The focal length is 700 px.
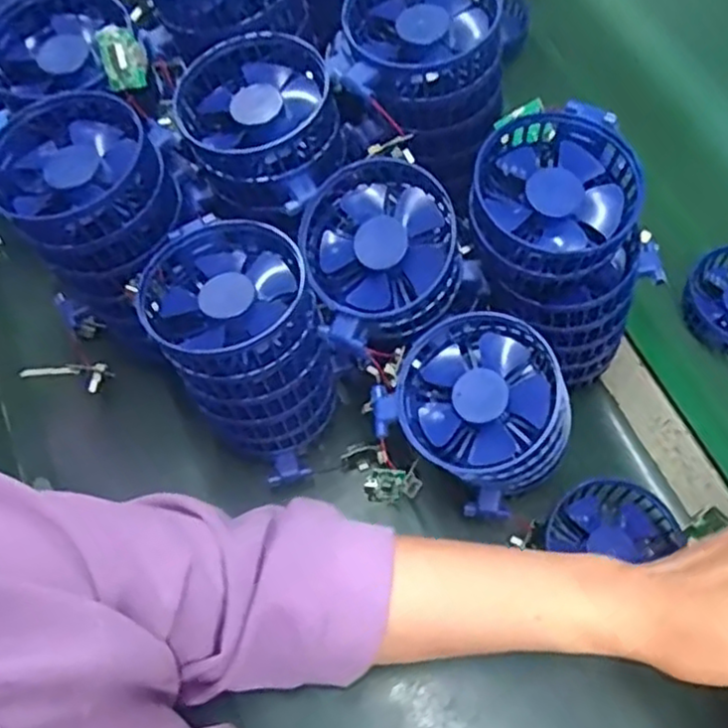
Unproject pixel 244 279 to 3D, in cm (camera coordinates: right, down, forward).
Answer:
(-6.5, -4.6, 39.9)

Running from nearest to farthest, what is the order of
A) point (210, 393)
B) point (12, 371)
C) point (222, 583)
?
1. point (222, 583)
2. point (210, 393)
3. point (12, 371)

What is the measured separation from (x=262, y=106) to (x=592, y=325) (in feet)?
0.756

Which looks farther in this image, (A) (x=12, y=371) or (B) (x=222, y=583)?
(A) (x=12, y=371)

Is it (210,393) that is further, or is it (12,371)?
(12,371)

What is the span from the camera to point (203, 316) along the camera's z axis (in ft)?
1.283

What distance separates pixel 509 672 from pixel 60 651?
0.281 meters

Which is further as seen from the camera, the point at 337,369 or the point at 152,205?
the point at 337,369

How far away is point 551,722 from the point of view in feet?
1.325

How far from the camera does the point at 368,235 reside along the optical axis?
407mm

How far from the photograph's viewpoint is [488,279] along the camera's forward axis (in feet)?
1.433

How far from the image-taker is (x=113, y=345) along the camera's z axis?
1.775ft

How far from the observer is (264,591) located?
0.341m

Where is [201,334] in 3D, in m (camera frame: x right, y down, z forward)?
(-0.087, -0.015, 0.390)

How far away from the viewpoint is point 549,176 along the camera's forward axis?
0.379m

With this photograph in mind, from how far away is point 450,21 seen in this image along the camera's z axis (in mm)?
416

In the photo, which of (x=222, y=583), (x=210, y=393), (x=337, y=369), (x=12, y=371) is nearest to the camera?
(x=222, y=583)

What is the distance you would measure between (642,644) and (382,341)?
0.720 ft

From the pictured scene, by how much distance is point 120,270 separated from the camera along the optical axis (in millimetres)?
419

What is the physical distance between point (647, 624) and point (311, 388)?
0.736ft

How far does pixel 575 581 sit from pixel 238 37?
1.199 ft

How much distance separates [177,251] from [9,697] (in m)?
0.253

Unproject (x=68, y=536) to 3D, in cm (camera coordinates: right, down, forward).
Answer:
(-11.3, 6.7, 27.7)
